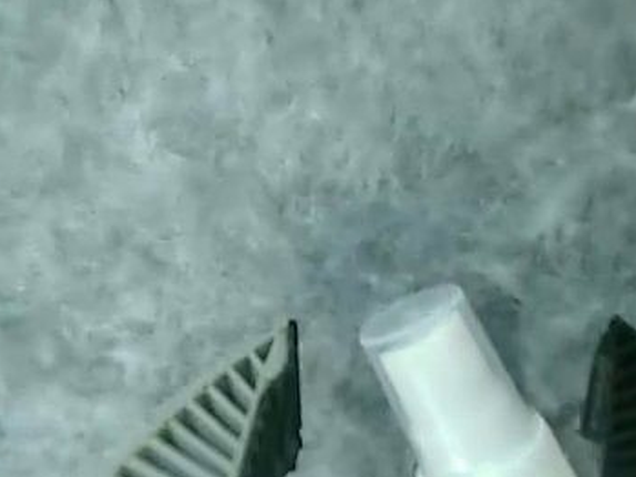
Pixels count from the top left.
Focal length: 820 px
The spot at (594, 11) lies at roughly 5.5 in from the camera.
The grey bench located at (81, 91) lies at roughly 5.7 in from the camera.
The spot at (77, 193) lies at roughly 5.7 in from the camera.
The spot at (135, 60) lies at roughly 5.7 in from the camera.
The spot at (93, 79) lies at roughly 5.7 in from the camera.
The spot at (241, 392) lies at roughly 4.5 in from the camera.
